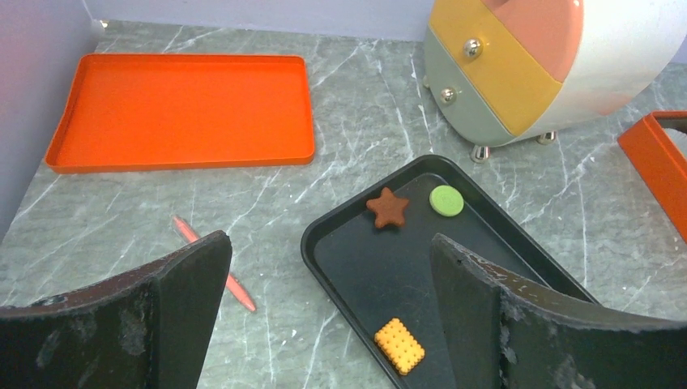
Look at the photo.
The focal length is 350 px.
Query: If I poke the round cookie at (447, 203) on its left side, will it slide toward the centre of the photo?
Result: No.
Query: Which side edge of the image, right or left, would the orange box at (168, 111) reach if pushed sideways along the longest route out?
Result: Right.
Query: In an image editor, if I drag the round cookie horizontally until it overlaps the gripper, which direction, left or right, do I drag?
Result: Left.
